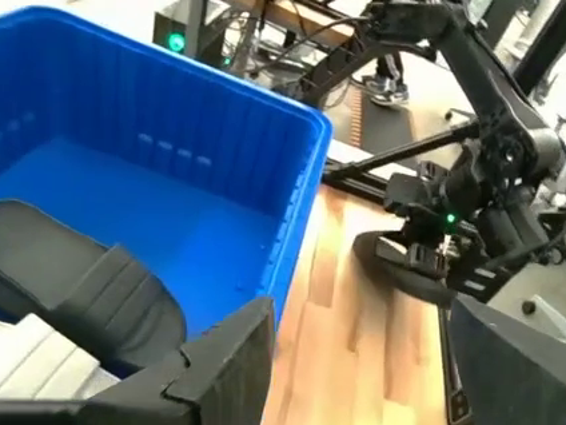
Judging by the camera image, is 'the gripper is not to the left of the black slide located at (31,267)' true or false?
A. false
B. true
B. true
If a hand at the photo's centre retreats from the black slide, does it go right or left?
A. right
B. left
A. right
